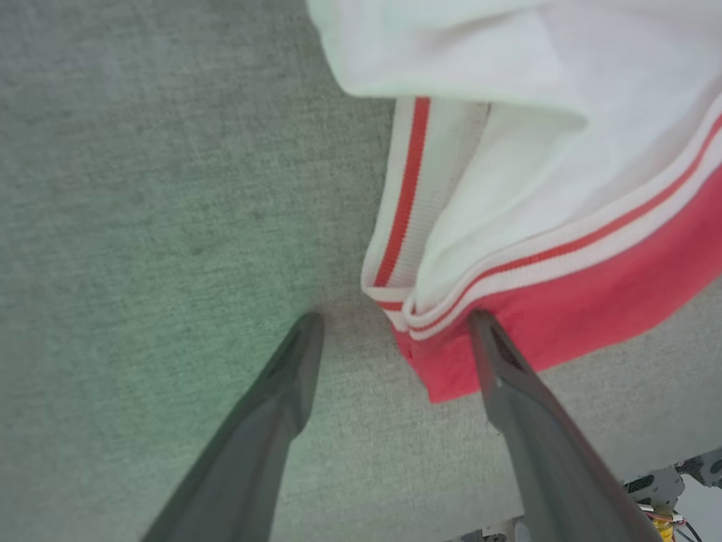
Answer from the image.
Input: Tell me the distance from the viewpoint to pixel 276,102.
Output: 99 mm
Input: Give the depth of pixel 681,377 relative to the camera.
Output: 157 mm
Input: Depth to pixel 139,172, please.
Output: 104 mm
